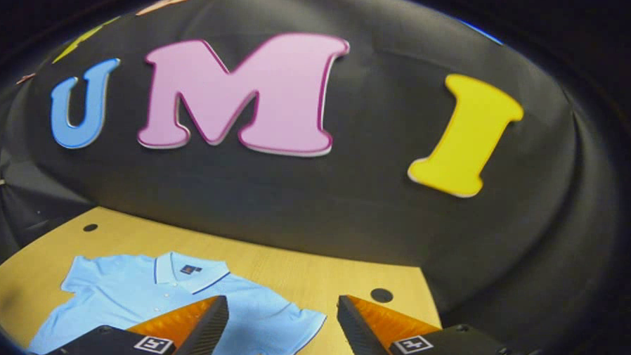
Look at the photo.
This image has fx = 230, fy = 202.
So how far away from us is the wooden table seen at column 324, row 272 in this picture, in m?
Roughly 0.54 m from the viewpoint.
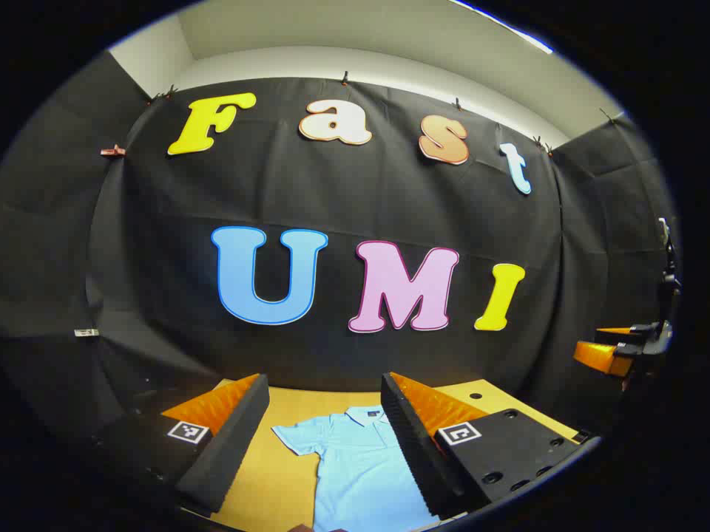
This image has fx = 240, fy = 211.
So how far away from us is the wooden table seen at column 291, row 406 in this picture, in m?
Roughly 0.63 m from the viewpoint.
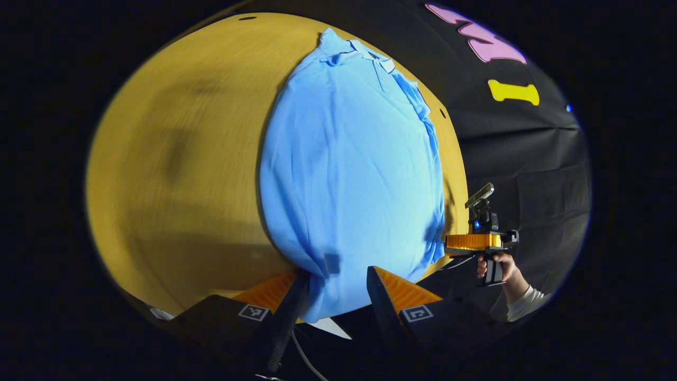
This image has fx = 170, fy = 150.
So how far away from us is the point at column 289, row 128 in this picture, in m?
Roughly 0.14 m from the viewpoint.
